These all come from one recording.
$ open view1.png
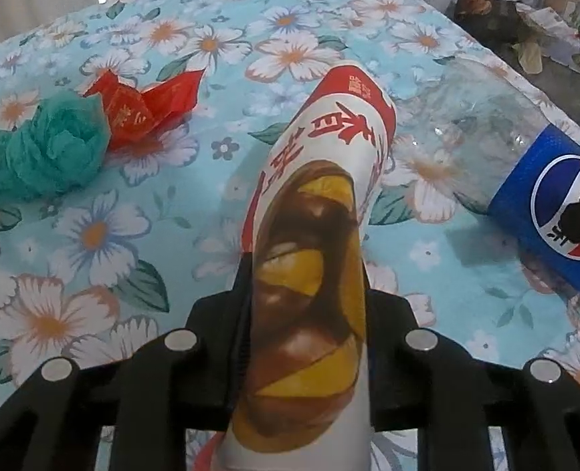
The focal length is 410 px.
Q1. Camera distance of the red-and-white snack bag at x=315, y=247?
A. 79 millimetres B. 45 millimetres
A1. A

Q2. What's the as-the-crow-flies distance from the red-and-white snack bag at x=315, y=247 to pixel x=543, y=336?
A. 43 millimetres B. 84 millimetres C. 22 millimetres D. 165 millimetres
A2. D

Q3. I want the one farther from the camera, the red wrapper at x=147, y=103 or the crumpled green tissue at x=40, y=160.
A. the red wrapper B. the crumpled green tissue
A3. A

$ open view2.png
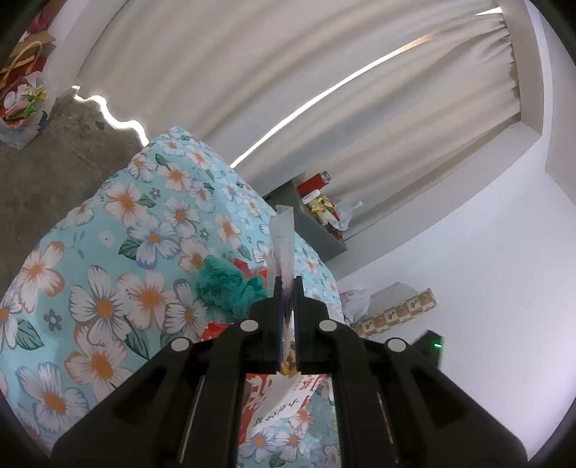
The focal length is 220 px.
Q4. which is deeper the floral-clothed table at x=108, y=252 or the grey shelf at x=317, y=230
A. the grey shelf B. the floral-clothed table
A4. A

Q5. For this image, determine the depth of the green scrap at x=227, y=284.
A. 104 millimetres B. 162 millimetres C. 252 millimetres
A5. C

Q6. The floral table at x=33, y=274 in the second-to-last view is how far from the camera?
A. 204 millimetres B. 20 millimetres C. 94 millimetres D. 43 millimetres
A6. A

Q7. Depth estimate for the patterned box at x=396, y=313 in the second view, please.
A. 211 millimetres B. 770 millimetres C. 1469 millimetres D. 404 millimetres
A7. C

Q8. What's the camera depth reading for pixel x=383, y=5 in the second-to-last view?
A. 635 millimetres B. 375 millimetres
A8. B

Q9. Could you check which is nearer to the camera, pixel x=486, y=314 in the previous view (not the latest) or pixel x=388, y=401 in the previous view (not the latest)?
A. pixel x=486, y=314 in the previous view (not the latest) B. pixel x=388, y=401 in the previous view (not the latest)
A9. B

